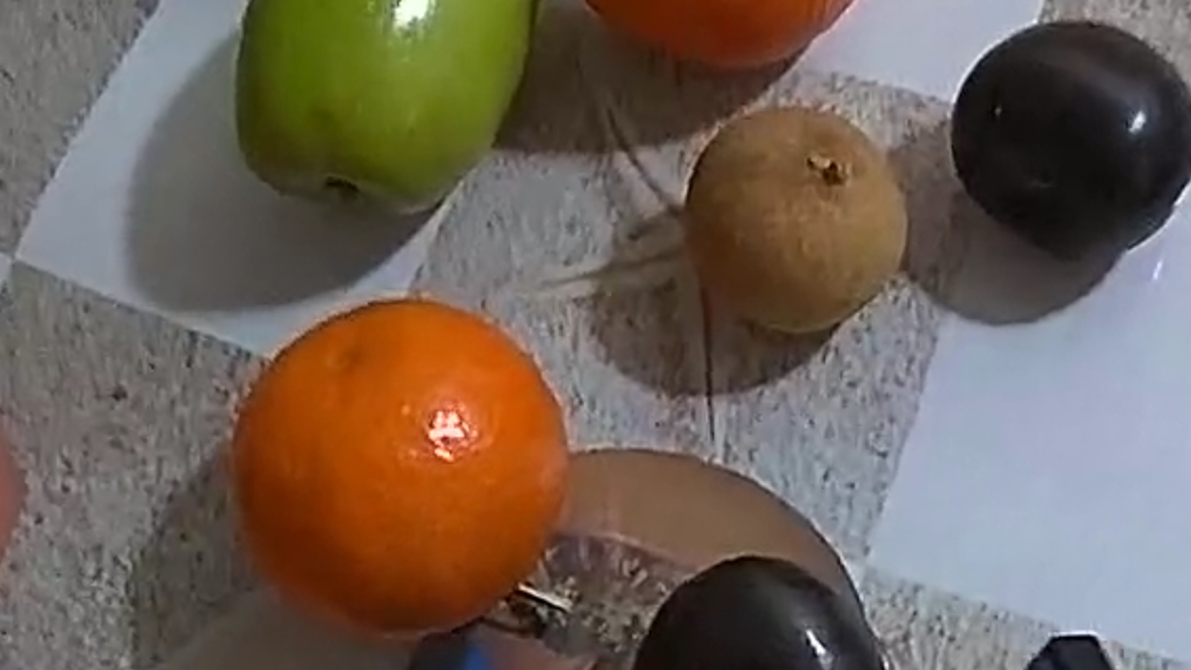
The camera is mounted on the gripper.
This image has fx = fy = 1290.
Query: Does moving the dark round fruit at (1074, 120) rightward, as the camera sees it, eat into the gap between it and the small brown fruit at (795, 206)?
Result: no
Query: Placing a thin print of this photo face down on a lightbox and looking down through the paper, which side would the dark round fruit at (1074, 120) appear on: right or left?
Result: left
